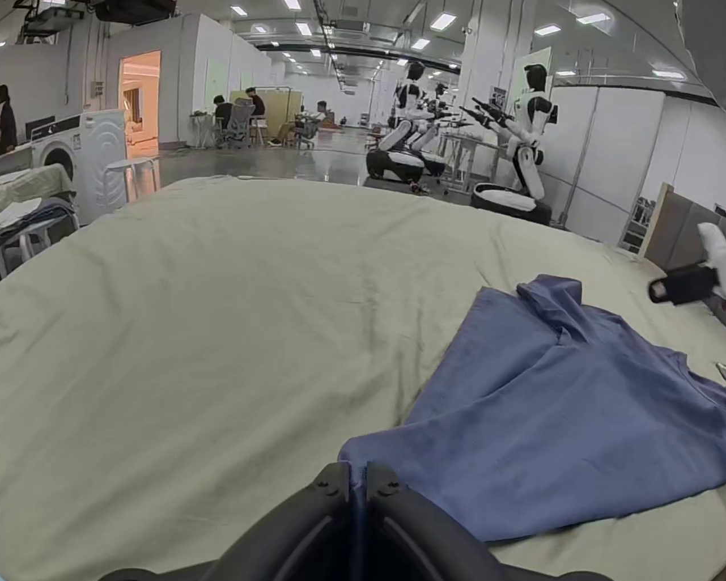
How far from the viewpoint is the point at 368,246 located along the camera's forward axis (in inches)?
22.41

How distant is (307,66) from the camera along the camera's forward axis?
6768 mm

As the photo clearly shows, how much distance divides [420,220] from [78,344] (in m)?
0.732

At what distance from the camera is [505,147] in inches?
132.96

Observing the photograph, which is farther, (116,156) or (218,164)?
(218,164)

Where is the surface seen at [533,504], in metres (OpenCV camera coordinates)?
(0.116, 0.139, 0.163)

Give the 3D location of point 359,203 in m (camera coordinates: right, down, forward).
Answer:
(-0.009, -0.235, 0.852)

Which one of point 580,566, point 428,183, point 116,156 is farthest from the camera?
point 428,183

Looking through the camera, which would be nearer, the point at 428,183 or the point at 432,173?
the point at 428,183

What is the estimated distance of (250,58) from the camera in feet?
21.177

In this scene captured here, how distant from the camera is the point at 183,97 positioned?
5.482 metres

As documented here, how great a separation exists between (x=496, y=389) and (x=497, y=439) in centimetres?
6.2

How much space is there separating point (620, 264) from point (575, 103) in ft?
11.463

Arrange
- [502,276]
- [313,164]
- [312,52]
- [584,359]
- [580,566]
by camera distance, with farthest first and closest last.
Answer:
[312,52], [313,164], [502,276], [584,359], [580,566]

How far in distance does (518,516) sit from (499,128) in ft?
10.260

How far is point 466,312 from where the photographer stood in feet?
1.356

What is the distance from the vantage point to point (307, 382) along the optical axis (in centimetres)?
26.5

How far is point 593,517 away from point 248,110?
287.36 inches

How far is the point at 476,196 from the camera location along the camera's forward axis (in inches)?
107.09

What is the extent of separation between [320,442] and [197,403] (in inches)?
4.13

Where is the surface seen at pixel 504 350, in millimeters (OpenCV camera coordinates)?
(157, 63, 329)

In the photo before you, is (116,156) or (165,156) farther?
(165,156)

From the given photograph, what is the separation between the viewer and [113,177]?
168.8 centimetres
